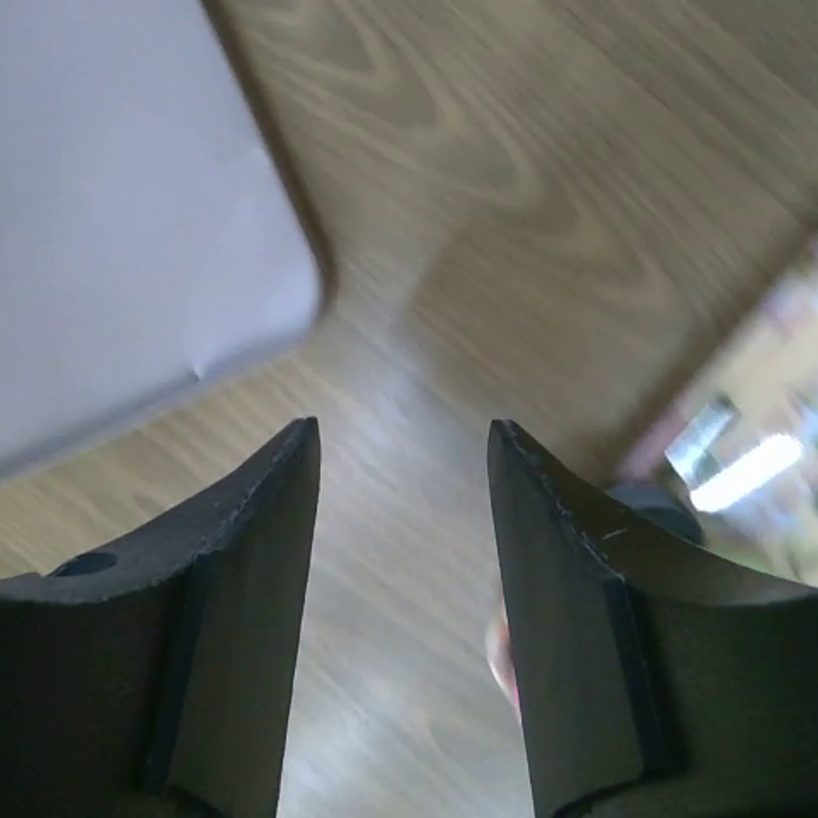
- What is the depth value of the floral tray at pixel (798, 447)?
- I'd say 18 cm.
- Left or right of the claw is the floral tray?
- Going by the photo, right.
